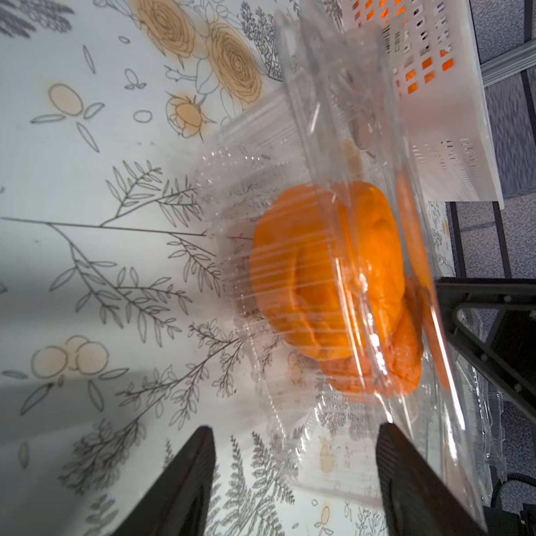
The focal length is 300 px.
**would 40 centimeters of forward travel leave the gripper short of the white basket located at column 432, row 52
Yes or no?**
no

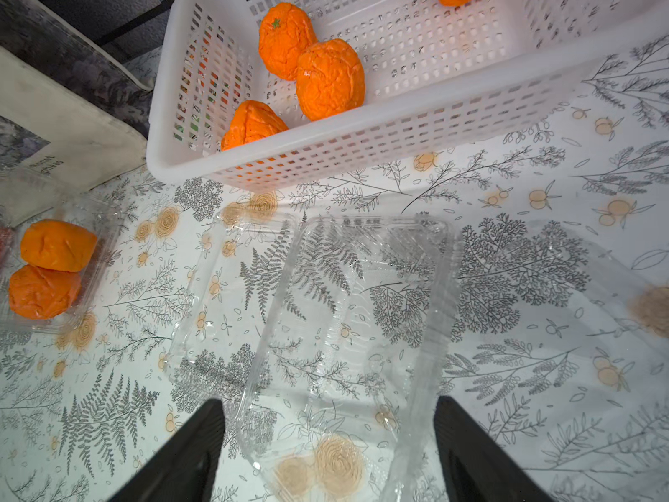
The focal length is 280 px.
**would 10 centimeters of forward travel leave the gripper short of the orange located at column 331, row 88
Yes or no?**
yes

